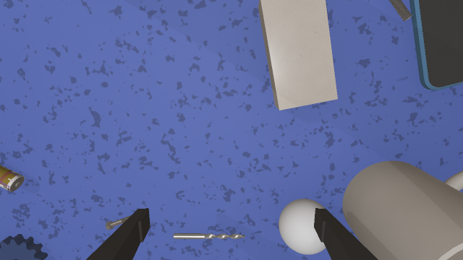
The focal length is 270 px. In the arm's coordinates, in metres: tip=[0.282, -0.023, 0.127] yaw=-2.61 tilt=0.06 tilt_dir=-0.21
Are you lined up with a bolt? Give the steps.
Bolt: at (113, 224)
Spot straight below the gripper: (234, 189)
Offset right in the picture ≈ -0.102 m
Offset up in the picture ≈ -0.032 m
Picture right, in the arm's axes = (cos(yaw), sin(yaw)) = (cos(-2.61), sin(-2.61)) = (-0.862, -0.507)
Picture up, in the arm's axes = (-sin(yaw), cos(yaw)) = (0.507, -0.862)
Move = offset right × picture right + offset up × picture up = -0.102 × (-0.862, -0.507) + (-0.032) × (0.507, -0.862) = (0.072, 0.079) m
Goal = tip + move = (0.282, -0.023) + (0.072, 0.079) = (0.354, 0.056) m
Distance to move = √(0.072² + 0.079²) = 0.107 m
Lined up (within 0.02 m)? 0.107 ≥ 0.02, so no
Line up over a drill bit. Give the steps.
Drill bit: at (205, 236)
Spot straight below the gripper: (234, 189)
Offset right in the picture ≈ -0.024 m
Offset up in the picture ≈ -0.041 m
Picture right, in the arm's axes = (cos(yaw), sin(yaw)) = (cos(-2.61), sin(-2.61)) = (-0.862, -0.507)
Picture up, in the arm's axes = (-sin(yaw), cos(yaw)) = (0.507, -0.862)
Move = offset right × picture right + offset up × picture up = -0.024 × (-0.862, -0.507) + (-0.041) × (0.507, -0.862) = (0.000, 0.048) m
Goal = tip + move = (0.282, -0.023) + (0.000, 0.048) = (0.282, 0.025) m
Distance to move = √(0.000² + 0.048²) = 0.048 m
Already lined up (within 0.02 m)? 0.048 ≥ 0.02, so no
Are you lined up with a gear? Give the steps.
Gear: at (21, 249)
Spot straight below the gripper: (234, 189)
Offset right in the picture ≈ -0.184 m
Offset up in the picture ≈ -0.057 m
Picture right, in the arm's axes = (cos(yaw), sin(yaw)) = (cos(-2.61), sin(-2.61)) = (-0.862, -0.507)
Picture up, in the arm's axes = (-sin(yaw), cos(yaw)) = (0.507, -0.862)
Move = offset right × picture right + offset up × picture up = -0.184 × (-0.862, -0.507) + (-0.057) × (0.507, -0.862) = (0.130, 0.142) m
Goal = tip + move = (0.282, -0.023) + (0.130, 0.142) = (0.412, 0.119) m
Distance to move = √(0.130² + 0.142²) = 0.193 m
Lined up (within 0.02 m)? 0.193 ≥ 0.02, so no
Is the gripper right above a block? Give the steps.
Block: at (298, 51)
Spot straight below the gripper: (234, 189)
Offset right in the picture ≈ 0.041 m
Offset up in the picture ≈ 0.107 m
Picture right, in the arm's axes = (cos(yaw), sin(yaw)) = (cos(-2.61), sin(-2.61)) = (-0.862, -0.507)
Picture up, in the arm's axes = (-sin(yaw), cos(yaw)) = (0.507, -0.862)
Move = offset right × picture right + offset up × picture up = 0.041 × (-0.862, -0.507) + 0.107 × (0.507, -0.862) = (0.019, -0.113) m
Goal = tip + move = (0.282, -0.023) + (0.019, -0.113) = (0.301, -0.136) m
Distance to move = √(0.019² + (-0.113)²) = 0.115 m
Lined up (within 0.02 m)? 0.115 ≥ 0.02, so no
